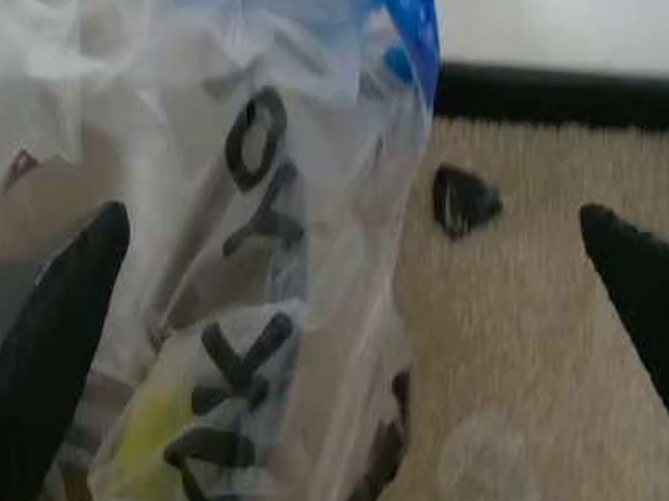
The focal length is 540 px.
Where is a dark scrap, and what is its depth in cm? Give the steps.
Location: (462, 201)
Opposite edges: (432, 213), (485, 181)
Size in the image = √((485 − 432)² + (213 − 181)²) = 62 px
Real size ≈ 5.3 cm
Distance = focal length × real size ÷ size in the image = 540 × 5.3 ÷ 62 = 46.2 cm
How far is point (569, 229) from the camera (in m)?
0.450
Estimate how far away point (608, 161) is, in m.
0.478
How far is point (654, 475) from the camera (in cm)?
36.1
